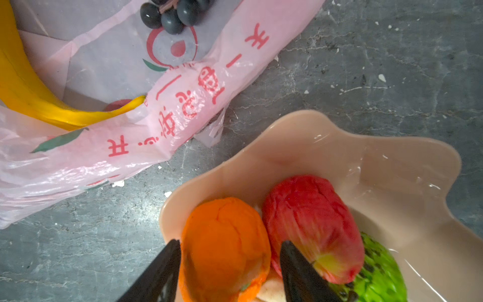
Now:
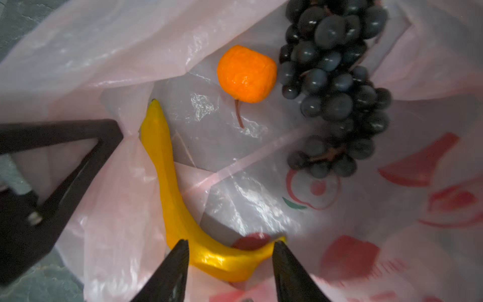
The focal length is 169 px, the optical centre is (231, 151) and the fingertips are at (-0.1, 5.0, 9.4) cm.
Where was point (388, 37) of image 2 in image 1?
out of view
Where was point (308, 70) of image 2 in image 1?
out of view
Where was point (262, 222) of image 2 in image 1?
[125, 88]
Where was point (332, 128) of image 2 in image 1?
out of view
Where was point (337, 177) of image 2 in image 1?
[193, 33]
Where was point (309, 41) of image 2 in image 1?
out of view
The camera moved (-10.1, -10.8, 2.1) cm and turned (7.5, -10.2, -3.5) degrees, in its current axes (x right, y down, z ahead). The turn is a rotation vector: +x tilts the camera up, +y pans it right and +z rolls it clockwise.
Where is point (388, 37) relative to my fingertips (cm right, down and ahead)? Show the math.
Match in image 1: out of view, so can't triangulate
Estimated depth ~ 16.2 cm
Right of the camera ~ 15.2 cm
Down from the camera ~ -10.2 cm
Offset = (right, down, depth) - fingertips = (15.2, -10.2, 16.2) - (-0.1, 5.0, 9.4) = (15.3, -15.2, 6.8) cm
Between the fingers? no
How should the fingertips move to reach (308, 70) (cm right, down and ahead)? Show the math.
Match in image 1: out of view, so can't triangulate
Estimated depth ~ 14.0 cm
Right of the camera ~ 6.5 cm
Down from the camera ~ -6.3 cm
Offset = (right, down, depth) - fingertips = (6.5, -6.3, 14.0) - (-0.1, 5.0, 9.4) = (6.6, -11.3, 4.6) cm
Between the fingers? no
